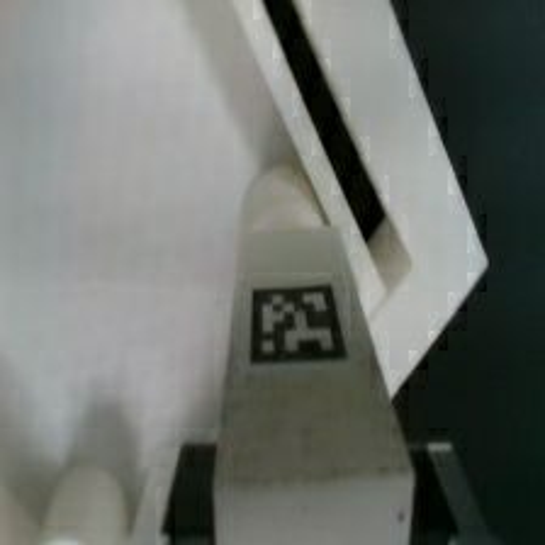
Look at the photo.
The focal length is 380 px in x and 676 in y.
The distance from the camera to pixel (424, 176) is 124 mm.
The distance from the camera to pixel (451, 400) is 180 mm.
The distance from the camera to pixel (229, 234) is 150 mm.
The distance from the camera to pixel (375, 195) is 153 mm.
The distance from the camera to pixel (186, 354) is 160 mm.
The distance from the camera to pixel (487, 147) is 154 mm.
